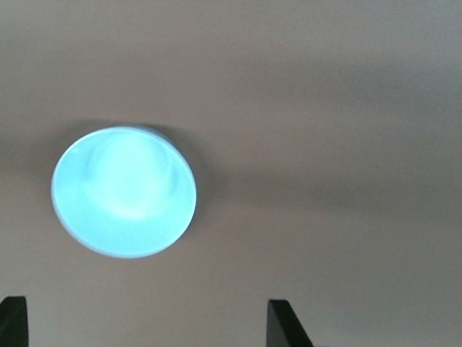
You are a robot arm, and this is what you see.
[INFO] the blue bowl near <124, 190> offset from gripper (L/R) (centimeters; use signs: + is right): -3.6
